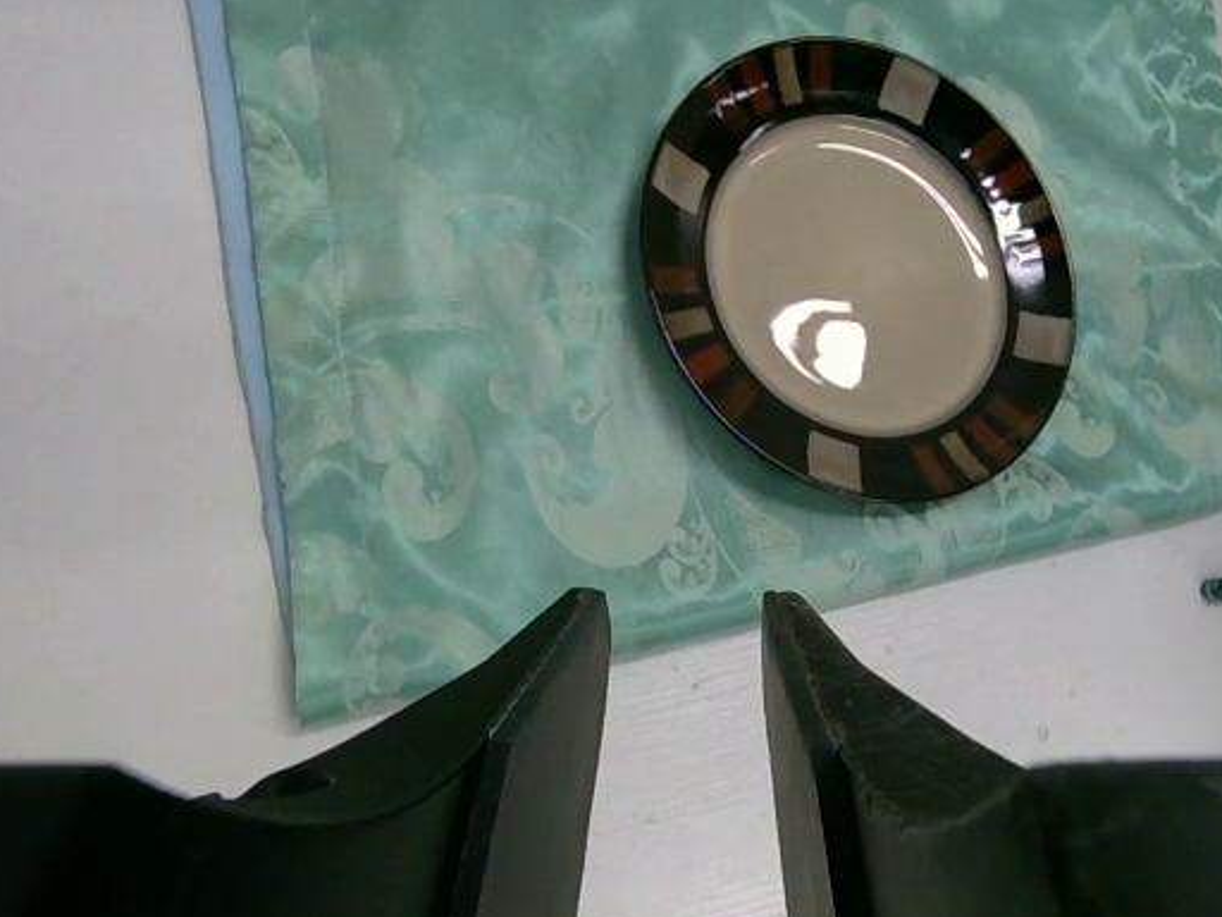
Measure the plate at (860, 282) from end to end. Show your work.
Physical span ≈ 22.1 cm
Edge pixels: (750, 54), (966, 487)
Apparent span = √((966 - 750)² + (487 - 54)²) = 484 px
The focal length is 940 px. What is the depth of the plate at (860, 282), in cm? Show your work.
Distance = focal length · physical span / apparent span = 940 · 22.1 / 484 = 42.9 cm
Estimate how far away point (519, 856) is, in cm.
9.0
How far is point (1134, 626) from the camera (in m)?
0.47
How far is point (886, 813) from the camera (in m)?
0.06
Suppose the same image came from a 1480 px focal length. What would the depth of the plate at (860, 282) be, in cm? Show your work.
Distance = focal length · physical span / apparent span = 1480 · 22.1 / 484 = 67.6 cm
